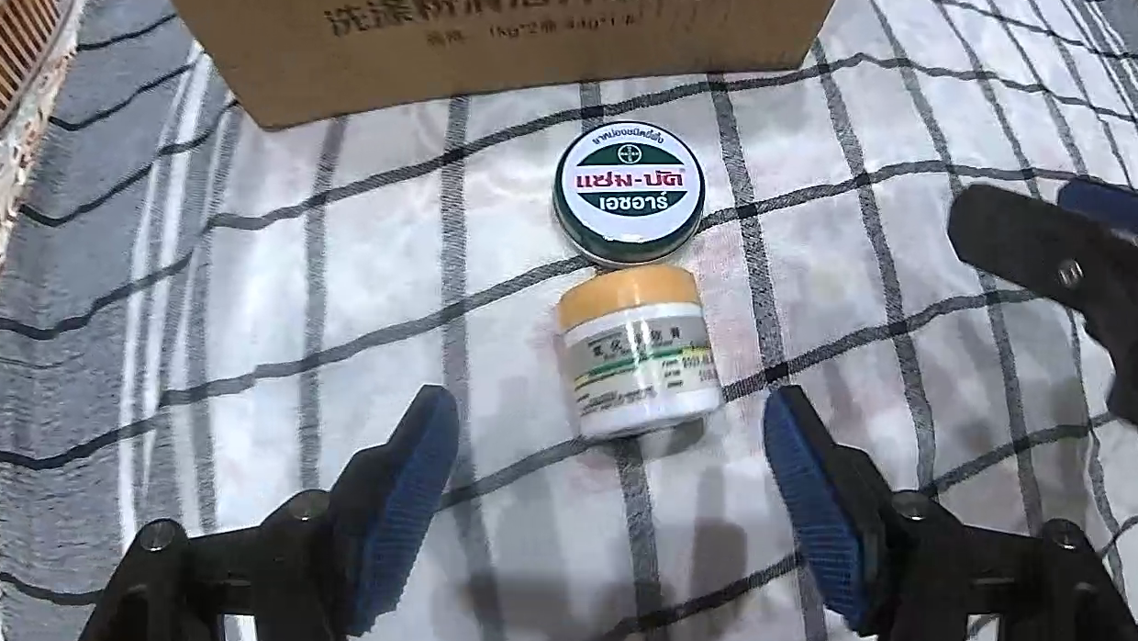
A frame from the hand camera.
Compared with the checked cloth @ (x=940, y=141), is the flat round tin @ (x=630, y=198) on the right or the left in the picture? Left.
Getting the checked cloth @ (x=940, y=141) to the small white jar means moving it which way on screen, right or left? Left.
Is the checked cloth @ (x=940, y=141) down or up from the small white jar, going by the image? Up.
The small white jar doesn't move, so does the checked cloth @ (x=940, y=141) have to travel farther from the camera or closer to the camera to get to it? Closer.
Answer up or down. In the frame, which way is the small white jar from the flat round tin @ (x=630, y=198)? Down.
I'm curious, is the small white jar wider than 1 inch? Yes.
